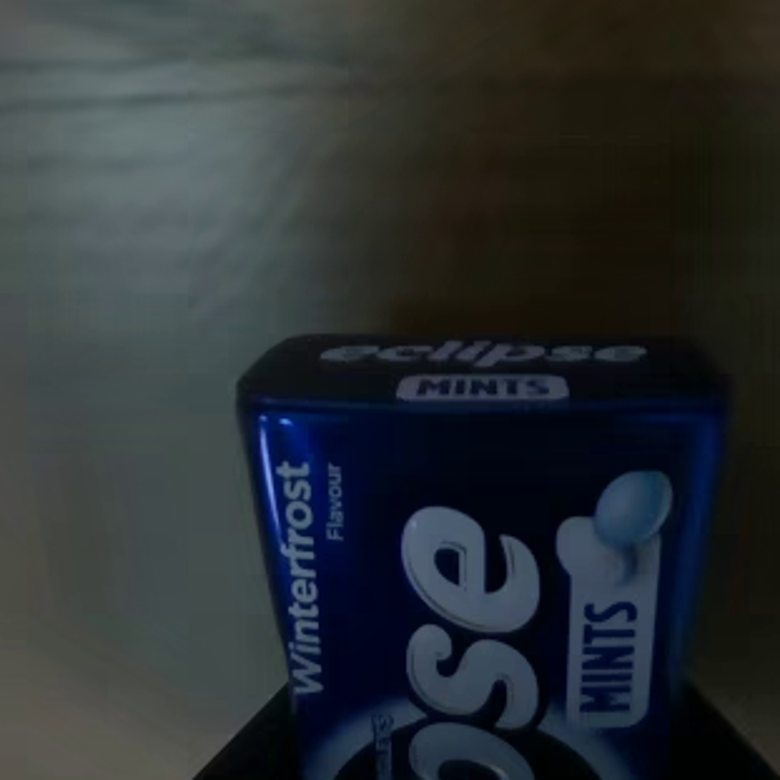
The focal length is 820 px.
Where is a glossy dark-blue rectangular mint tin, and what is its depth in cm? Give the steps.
Position in the image: (485, 470)
Endpoints: (277, 605), (693, 605)
Apparent span = 693 - 277 = 416 px
Physical span ~ 3.3 cm
Distance from the camera = focal length * physical span / apparent span = 820 * 3.3 / 416 = 6.5 cm
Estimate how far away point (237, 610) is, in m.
0.11
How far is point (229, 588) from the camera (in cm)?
10.7
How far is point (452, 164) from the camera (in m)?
0.09
